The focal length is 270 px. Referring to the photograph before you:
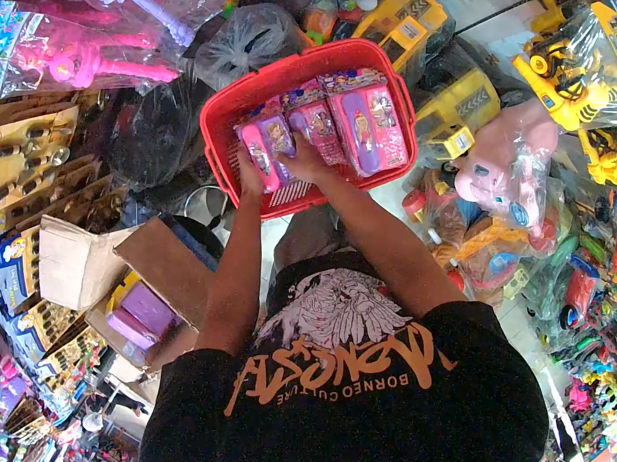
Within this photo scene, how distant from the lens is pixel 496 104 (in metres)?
0.786

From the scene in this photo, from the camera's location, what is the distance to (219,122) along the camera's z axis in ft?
1.630

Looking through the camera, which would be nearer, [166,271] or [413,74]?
[166,271]

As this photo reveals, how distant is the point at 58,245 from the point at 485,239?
4.732 ft

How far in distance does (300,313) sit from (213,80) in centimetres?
63.4

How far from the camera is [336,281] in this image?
0.379 metres

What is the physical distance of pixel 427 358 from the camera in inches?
8.33

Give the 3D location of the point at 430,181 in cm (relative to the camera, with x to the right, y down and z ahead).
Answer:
(56.1, -22.3, 113.7)

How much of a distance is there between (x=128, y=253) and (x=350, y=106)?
1.724 feet

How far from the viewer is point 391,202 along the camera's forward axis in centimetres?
133.5

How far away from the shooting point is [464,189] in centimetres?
86.6

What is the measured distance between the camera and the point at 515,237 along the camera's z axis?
0.874 meters

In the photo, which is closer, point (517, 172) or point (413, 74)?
point (517, 172)

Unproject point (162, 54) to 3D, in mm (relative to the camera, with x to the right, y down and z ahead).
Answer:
(-297, -367, 411)

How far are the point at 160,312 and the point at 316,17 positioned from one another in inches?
46.30

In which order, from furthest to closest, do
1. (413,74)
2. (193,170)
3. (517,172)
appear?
(193,170)
(413,74)
(517,172)

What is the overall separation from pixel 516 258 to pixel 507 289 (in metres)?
0.358

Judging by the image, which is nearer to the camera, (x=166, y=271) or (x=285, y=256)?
(x=166, y=271)

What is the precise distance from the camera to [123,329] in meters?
0.668

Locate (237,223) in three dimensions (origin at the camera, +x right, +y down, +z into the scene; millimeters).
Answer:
(-134, -13, 503)

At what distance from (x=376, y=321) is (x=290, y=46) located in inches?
31.53

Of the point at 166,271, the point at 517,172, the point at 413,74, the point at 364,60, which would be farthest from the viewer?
the point at 413,74

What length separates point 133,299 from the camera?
698 mm
